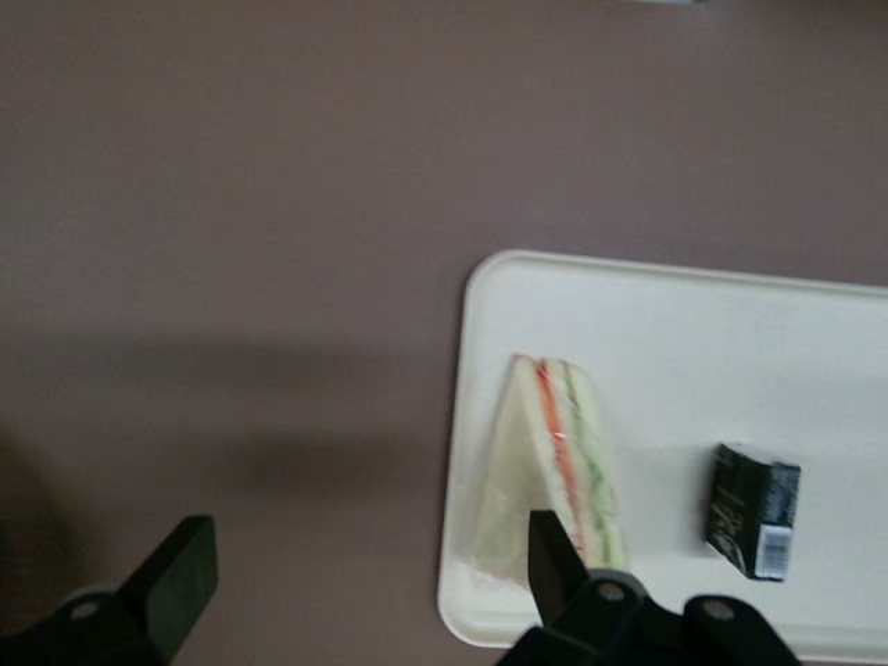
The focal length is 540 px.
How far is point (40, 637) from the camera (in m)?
0.095
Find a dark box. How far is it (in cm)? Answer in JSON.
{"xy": [752, 508], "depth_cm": 32.3}
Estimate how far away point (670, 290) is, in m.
0.362
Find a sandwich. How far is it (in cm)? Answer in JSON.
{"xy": [555, 466], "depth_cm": 29.7}
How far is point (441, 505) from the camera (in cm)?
36.4
